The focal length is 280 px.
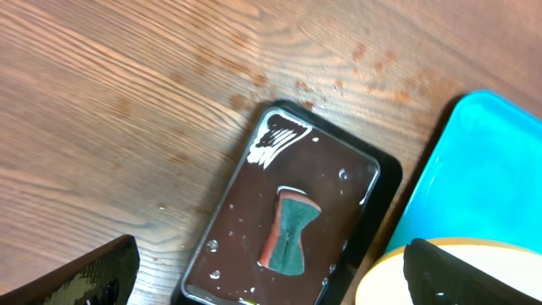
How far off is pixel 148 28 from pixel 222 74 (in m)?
0.095

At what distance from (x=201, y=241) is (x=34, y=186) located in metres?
0.193

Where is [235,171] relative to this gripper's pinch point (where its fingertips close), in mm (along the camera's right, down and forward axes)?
(-43, -12, 237)

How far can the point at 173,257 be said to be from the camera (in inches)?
12.98

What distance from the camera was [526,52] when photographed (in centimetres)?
39.2

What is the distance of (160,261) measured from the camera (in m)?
0.328

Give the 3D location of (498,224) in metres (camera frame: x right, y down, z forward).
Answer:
(0.334, 0.104, 0.401)

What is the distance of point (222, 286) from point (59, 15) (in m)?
0.358

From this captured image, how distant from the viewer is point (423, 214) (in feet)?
1.247

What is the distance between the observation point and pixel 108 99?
0.306m

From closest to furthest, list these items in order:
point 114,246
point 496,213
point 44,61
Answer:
point 114,246
point 44,61
point 496,213

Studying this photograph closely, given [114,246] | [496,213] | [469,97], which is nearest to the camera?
[114,246]

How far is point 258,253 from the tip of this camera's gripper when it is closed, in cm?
26.6

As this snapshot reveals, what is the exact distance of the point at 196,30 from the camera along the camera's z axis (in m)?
0.317

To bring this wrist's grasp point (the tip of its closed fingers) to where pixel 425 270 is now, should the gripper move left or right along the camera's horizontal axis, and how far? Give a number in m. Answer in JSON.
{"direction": "right", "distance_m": 0.048}

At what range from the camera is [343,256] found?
1.183ft

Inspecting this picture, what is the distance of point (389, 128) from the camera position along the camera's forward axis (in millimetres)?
366

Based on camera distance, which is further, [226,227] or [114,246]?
[226,227]

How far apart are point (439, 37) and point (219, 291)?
1.442 ft

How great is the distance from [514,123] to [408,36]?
0.204 metres

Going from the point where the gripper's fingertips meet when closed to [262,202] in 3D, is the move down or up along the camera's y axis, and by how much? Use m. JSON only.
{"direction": "down", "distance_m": 0.028}

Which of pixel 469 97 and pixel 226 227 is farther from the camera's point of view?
pixel 469 97

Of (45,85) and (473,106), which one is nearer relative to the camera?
(45,85)

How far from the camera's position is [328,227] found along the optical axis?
35.8cm

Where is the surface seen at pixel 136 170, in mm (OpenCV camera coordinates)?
(-156, 20, 317)

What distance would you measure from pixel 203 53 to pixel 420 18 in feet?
0.943

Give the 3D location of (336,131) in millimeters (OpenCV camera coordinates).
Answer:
(81, -27, 345)
